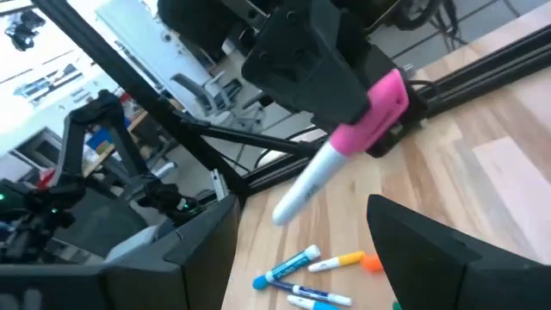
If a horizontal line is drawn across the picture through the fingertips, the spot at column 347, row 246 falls below it.
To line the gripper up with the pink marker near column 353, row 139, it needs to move 2.2 centimetres right.
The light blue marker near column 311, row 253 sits 32.9 centimetres from the gripper's fingertips.
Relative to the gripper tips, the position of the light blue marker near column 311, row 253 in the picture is lower.
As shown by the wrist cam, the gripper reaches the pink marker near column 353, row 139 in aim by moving up.
